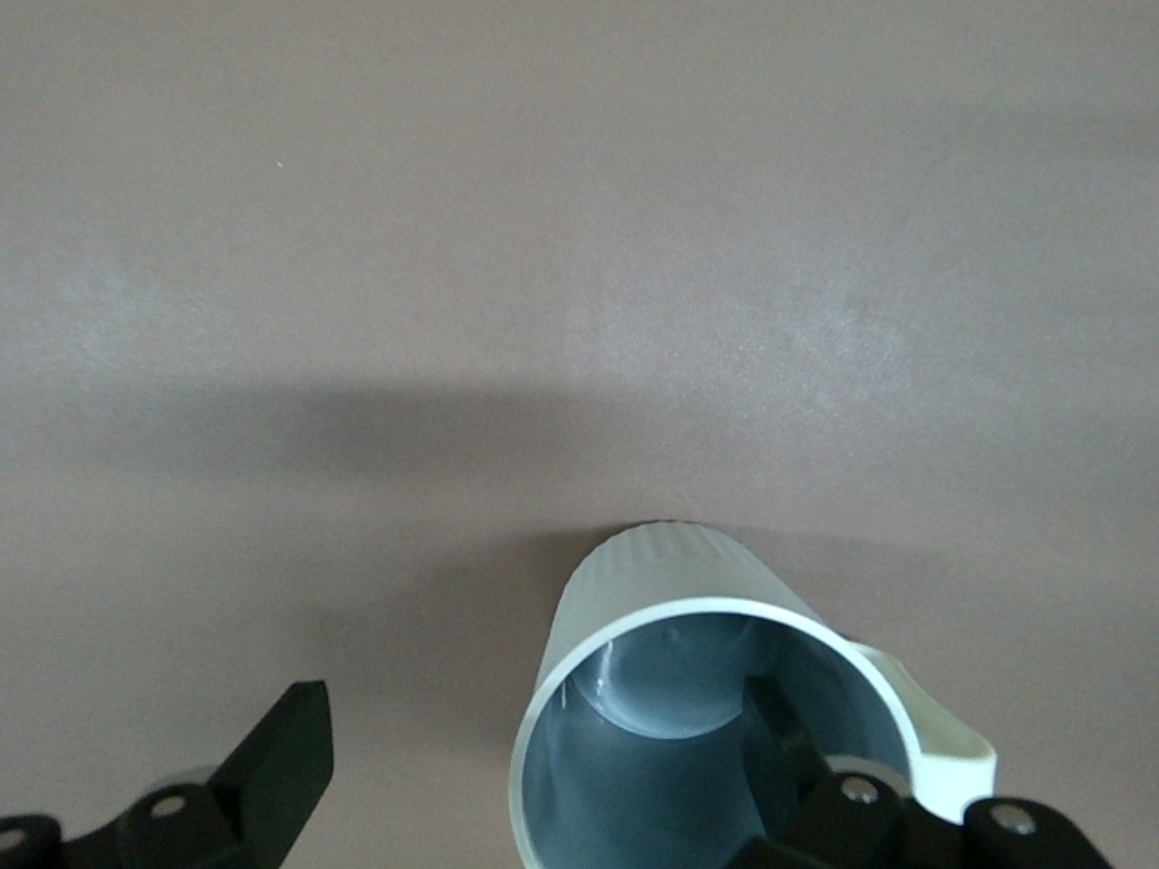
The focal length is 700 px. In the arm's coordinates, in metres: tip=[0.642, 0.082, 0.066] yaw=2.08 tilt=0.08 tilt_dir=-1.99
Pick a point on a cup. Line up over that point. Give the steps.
Cup: at (698, 716)
Spot straight below the gripper: (537, 692)
Gap right in the picture ≈ 0.045 m
Gap up in the picture ≈ -0.036 m
Picture right, in the arm's axes = (cos(yaw), sin(yaw)) = (cos(2.08), sin(2.08)) = (-0.487, 0.873)
Picture up, in the arm's axes = (-sin(yaw), cos(yaw)) = (-0.873, -0.487)
Move = gap right × picture right + gap up × picture up = 0.045 × (-0.487, 0.873) + (-0.036) × (-0.873, -0.487) = (0.010, 0.057) m
Goal = tip + move = (0.642, 0.082) + (0.010, 0.057) = (0.652, 0.139) m
Distance to move = √(0.010² + 0.057²) = 0.058 m
Lined up to begin with (within 0.02 m)? 0.058 ≥ 0.02, so no
